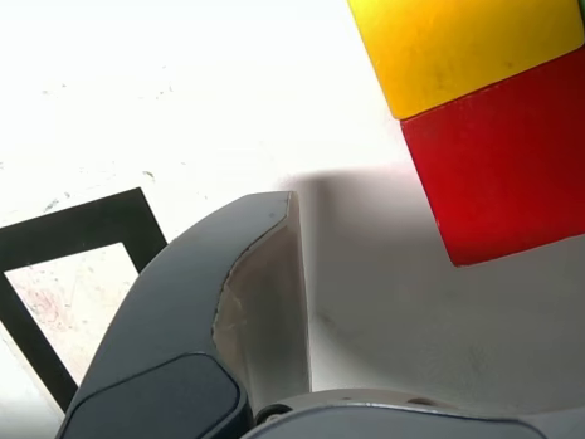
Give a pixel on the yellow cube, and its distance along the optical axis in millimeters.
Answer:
(453, 15), 100 millimeters

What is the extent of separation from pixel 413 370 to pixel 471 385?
0.023m

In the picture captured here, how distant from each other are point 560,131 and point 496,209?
21 mm

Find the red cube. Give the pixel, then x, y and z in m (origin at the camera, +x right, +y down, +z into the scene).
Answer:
[516, 152], at (0.050, -0.015, 0.109)

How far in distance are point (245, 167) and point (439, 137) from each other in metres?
0.073

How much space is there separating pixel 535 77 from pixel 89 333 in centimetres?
19.3

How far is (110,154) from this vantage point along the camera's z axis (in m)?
0.172

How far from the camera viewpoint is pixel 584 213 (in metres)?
0.111

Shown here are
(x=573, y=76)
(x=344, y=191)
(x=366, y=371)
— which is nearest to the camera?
(x=573, y=76)

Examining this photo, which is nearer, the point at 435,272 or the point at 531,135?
the point at 531,135

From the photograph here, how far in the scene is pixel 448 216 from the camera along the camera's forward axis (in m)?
0.118

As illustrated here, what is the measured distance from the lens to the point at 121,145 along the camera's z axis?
0.170m

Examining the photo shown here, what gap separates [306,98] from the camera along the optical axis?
152 millimetres

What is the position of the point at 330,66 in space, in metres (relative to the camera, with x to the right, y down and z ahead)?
(0.011, -0.045, 0.147)

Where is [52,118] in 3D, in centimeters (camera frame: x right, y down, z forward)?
(-8.3, -3.5, 17.1)

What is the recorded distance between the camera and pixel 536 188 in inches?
4.36

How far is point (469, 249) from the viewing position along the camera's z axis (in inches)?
4.71

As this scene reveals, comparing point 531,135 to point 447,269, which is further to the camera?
point 447,269

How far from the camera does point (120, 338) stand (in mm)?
79
